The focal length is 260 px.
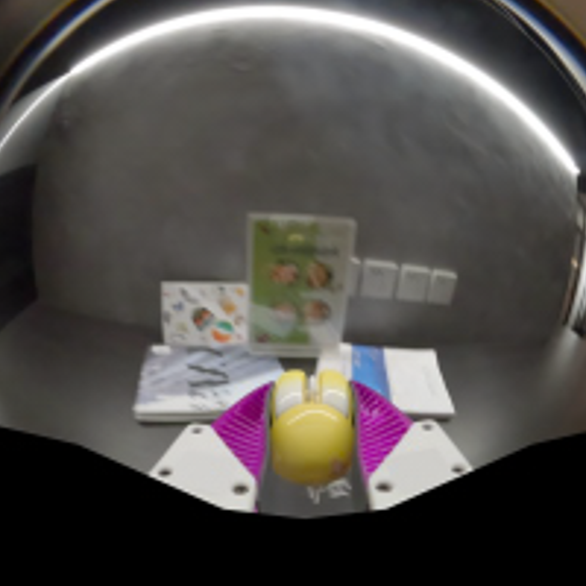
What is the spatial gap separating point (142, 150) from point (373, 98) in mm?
590

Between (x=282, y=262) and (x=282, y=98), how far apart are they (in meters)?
0.39

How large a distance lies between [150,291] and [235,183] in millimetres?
352

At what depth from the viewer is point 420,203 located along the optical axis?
564 mm

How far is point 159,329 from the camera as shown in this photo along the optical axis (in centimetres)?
62.5

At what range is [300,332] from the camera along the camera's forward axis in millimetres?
577

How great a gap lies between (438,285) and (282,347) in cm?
45.2

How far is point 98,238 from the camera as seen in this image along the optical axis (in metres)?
0.54

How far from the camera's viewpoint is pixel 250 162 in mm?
517

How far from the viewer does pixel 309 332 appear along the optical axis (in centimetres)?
57.8

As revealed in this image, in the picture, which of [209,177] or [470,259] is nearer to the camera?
[209,177]

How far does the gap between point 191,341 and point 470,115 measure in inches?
39.59

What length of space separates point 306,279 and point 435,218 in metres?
0.38

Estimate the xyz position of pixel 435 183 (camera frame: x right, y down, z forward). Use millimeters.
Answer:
(366, -285, 546)

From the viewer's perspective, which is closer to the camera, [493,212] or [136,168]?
[136,168]

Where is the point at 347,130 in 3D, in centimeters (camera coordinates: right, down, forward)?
(12.2, -37.7, 49.9)

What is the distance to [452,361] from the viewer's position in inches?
24.23

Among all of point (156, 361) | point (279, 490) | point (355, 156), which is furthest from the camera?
point (355, 156)

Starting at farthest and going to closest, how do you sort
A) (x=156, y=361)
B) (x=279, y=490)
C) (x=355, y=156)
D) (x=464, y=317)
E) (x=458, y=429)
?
(x=464, y=317)
(x=355, y=156)
(x=156, y=361)
(x=458, y=429)
(x=279, y=490)

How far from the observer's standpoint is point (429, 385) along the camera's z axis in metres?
0.49

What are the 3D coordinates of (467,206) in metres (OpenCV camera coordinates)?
(0.488, -0.242, 0.568)

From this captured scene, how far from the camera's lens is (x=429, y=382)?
19.46 inches

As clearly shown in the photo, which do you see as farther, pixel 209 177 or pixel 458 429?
pixel 209 177
